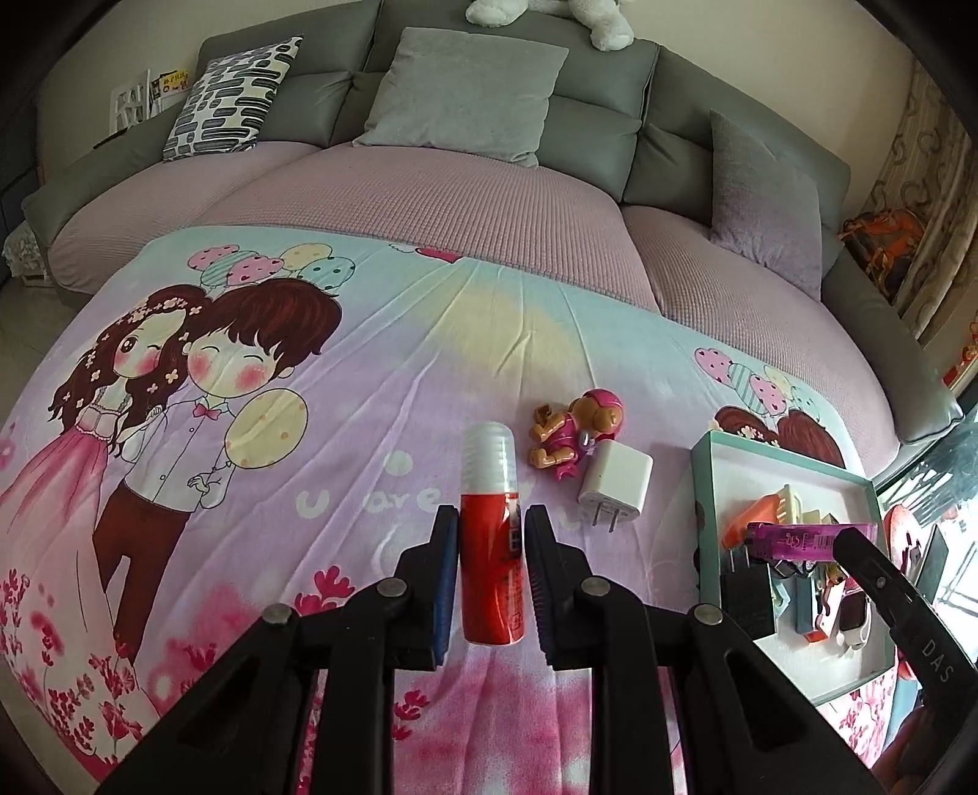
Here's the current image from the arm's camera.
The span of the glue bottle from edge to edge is 1.9 centimetres.
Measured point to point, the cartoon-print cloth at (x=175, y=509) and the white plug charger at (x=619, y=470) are 29.8 centimetres apart.
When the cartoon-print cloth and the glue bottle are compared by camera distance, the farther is the cartoon-print cloth.
